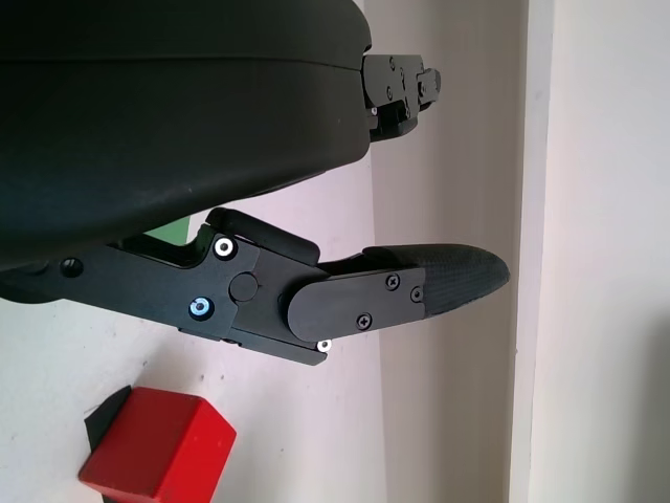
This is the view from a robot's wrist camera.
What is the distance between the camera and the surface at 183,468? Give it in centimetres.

19.4 centimetres

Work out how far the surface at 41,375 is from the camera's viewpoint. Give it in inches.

6.8 inches

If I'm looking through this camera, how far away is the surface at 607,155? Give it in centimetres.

55.7 centimetres

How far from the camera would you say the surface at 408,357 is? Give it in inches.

27.3 inches

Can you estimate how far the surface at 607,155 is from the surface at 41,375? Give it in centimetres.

65.6 centimetres

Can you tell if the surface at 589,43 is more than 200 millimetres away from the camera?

Yes

